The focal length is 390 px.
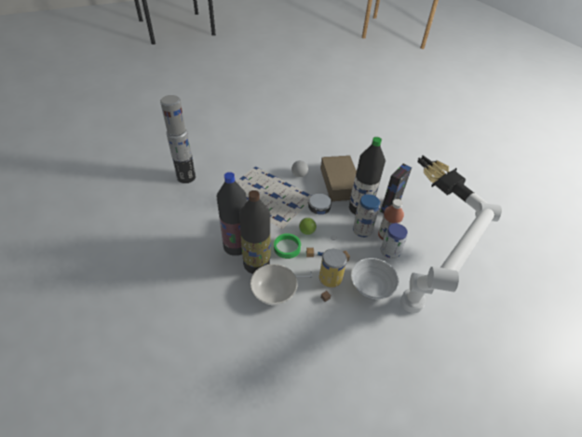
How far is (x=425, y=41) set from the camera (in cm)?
241.7

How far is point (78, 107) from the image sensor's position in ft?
6.051

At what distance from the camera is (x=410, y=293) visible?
113.4cm

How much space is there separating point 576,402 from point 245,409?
853 mm

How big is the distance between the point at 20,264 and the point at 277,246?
0.818 metres

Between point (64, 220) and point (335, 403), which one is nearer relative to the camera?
point (335, 403)

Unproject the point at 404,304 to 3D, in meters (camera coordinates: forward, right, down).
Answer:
(1.149, 0.338, 0.255)

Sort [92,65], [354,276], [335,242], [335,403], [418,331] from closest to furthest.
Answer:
[335,403], [418,331], [354,276], [335,242], [92,65]

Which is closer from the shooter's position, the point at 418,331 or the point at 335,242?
the point at 418,331

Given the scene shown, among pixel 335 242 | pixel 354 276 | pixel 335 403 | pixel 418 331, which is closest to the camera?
pixel 335 403

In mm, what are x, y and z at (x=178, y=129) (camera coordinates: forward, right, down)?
(1333, -388, -308)

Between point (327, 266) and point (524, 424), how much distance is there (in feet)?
2.052

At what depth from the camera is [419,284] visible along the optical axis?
1052mm

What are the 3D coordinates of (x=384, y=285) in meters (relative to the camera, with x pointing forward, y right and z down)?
(1.215, 0.293, 0.211)

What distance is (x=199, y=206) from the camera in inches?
56.17

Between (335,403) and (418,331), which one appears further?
(418,331)

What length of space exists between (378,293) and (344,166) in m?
0.549

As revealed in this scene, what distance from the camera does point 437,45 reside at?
2.505 meters

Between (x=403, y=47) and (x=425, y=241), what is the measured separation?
1620 mm

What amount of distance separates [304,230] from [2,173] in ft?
3.964

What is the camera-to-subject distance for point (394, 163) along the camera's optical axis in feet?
5.402

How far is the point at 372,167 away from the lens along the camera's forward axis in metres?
1.254

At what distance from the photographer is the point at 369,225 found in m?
1.305
